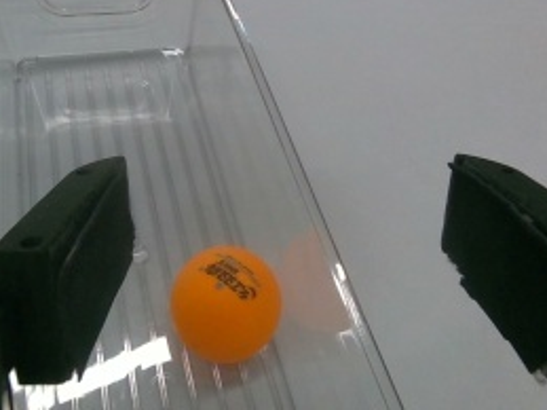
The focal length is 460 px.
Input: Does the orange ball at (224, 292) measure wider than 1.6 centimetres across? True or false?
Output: True.
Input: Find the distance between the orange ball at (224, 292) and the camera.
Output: ~15.1 centimetres.
